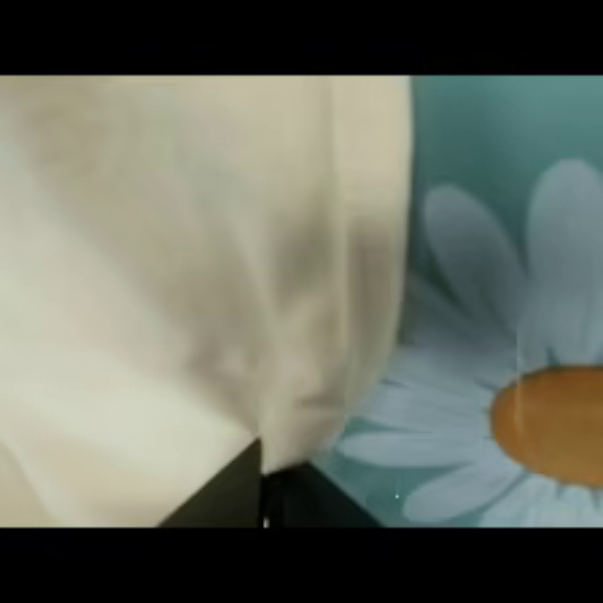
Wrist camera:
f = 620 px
Q1. What depth would a depth sensor at the camera report for the point at (x=601, y=216)?
A1. Maybe 11.2 centimeters.

Q2. What is the depth value of the point at (x=442, y=502)?
A2. Depth: 17.4 centimeters.

Q3. If you stretched a string from the point at (x=502, y=493) straight to the point at (x=456, y=469), how long would it be?
A3. About 1.3 centimeters, straight-line.

Q4. Estimate the distance between the camera and the point at (x=456, y=469).
A4. It's 16.7 centimeters away.

Q5. Distance of the point at (x=472, y=496) from the lens?
A5. I'd estimate 16.9 centimeters.

Q6. Compute the depth of the point at (x=502, y=493) in camera coordinates.
A6. Depth: 16.4 centimeters.

Q7. At what distance from the camera does the point at (x=461, y=510) appear?
A7. Estimated at 17.2 centimeters.

